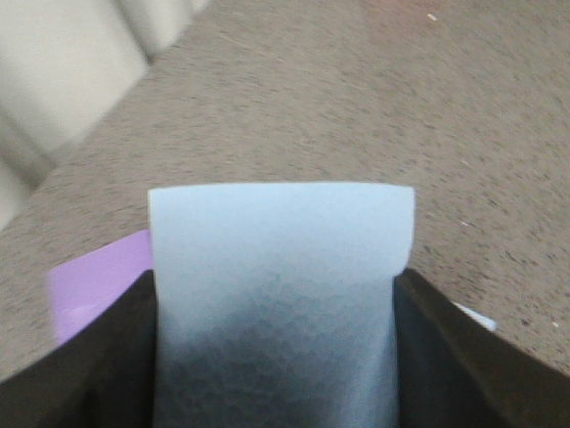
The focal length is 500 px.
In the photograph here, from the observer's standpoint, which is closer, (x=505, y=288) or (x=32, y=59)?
(x=505, y=288)

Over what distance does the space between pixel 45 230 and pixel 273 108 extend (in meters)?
0.19

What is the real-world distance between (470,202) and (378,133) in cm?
7.9

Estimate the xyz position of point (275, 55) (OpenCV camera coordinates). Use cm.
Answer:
(-0.8, -12.9, 40.5)

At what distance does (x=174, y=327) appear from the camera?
9.9cm

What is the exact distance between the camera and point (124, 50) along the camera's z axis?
0.39 meters

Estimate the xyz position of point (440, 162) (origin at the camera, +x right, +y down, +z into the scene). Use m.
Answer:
(0.105, -0.035, 0.340)

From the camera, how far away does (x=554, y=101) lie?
0.35 m

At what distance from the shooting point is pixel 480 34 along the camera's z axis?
0.38m

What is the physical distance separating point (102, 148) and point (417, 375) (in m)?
0.34

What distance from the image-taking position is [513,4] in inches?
15.42

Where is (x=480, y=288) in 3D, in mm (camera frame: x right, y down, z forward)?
(115, 43, 300)

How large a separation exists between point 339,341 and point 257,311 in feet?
0.06

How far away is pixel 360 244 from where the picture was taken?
101 millimetres

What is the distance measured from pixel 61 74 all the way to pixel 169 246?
0.32m

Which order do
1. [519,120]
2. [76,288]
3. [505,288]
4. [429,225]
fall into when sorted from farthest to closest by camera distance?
[519,120] → [429,225] → [505,288] → [76,288]

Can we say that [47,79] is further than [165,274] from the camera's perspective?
Yes

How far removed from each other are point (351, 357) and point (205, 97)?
0.33 meters

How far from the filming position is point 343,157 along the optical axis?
0.35 meters

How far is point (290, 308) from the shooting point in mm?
97

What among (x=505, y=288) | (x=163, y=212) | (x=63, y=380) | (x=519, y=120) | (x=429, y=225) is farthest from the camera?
(x=519, y=120)

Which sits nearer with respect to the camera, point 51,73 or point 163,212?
point 163,212

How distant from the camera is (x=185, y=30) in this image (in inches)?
17.09
